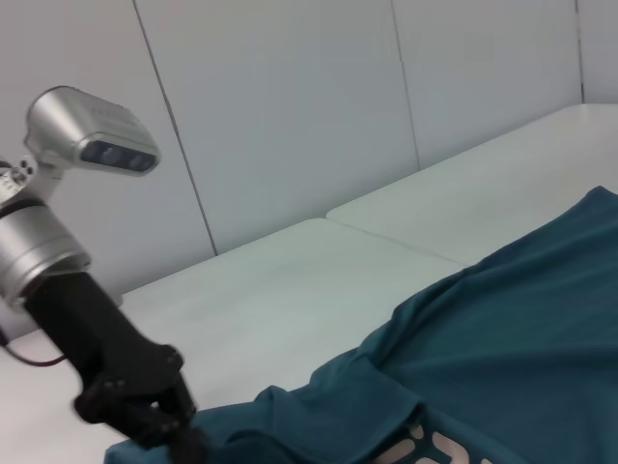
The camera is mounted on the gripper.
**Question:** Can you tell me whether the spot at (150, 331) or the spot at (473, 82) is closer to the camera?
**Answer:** The spot at (150, 331) is closer to the camera.

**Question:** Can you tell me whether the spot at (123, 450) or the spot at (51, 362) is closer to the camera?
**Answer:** The spot at (123, 450) is closer to the camera.

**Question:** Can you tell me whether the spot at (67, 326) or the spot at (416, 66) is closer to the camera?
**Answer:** The spot at (67, 326) is closer to the camera.

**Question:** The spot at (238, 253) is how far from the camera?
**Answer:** I'd estimate 87.9 cm.

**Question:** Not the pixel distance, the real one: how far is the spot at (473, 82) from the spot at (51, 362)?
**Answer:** ~80.7 cm

